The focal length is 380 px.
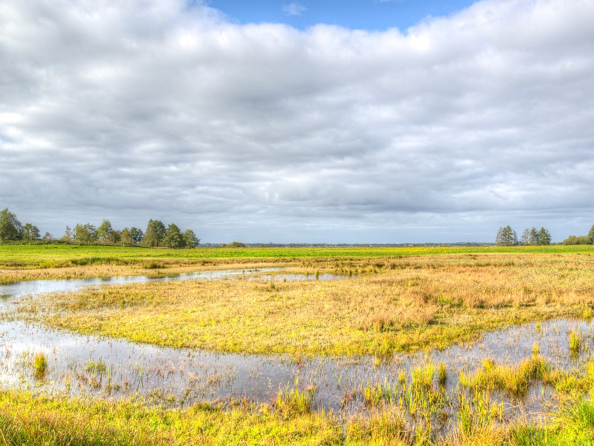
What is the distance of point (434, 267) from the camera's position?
169ft

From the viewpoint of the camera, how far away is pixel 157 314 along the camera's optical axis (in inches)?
842

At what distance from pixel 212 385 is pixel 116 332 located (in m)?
8.79

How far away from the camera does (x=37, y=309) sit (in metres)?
24.2

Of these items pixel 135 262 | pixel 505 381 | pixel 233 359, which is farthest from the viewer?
pixel 135 262

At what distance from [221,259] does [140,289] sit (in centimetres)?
4830

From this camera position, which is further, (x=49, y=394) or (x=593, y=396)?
(x=49, y=394)

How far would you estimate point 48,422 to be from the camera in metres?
6.60

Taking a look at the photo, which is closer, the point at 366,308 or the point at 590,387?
the point at 590,387

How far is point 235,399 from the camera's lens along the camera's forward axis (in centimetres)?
1008

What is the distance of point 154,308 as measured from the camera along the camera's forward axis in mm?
23211

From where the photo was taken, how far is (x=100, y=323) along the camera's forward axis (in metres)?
19.5

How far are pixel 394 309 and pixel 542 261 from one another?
52924 mm

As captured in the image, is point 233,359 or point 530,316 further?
point 530,316

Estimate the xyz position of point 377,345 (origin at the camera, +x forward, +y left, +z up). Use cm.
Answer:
(1477, -325, -493)

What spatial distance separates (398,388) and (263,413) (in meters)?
3.96

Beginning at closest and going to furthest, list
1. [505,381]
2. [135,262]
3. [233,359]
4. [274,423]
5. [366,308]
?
[274,423] → [505,381] → [233,359] → [366,308] → [135,262]

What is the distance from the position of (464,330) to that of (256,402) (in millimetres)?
11341

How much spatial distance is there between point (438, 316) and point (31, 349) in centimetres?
1848

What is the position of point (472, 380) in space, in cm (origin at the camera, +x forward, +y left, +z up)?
(1052, -509, -458)

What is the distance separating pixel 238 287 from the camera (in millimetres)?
32760

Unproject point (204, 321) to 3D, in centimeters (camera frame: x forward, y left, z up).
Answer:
(1942, 468, -507)

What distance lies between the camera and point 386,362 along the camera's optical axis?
512 inches
